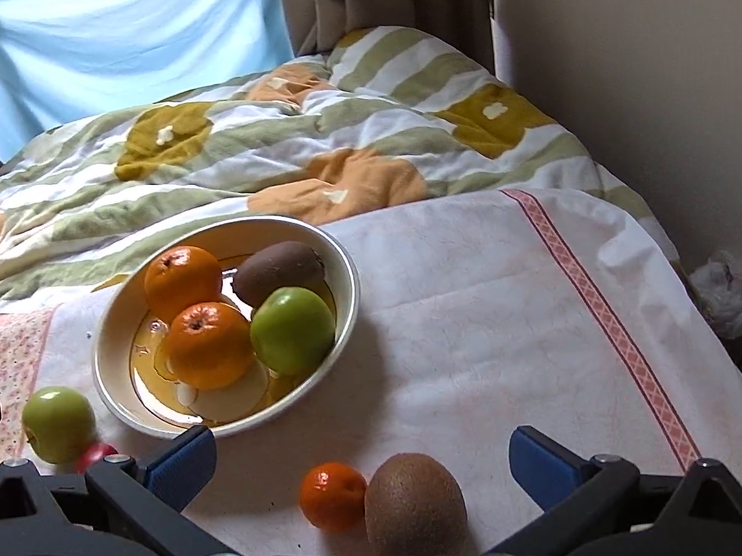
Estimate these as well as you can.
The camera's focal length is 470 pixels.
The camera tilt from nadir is 45°.
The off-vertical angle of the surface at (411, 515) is 81°.
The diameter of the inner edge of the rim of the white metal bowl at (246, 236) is 18.8 cm.
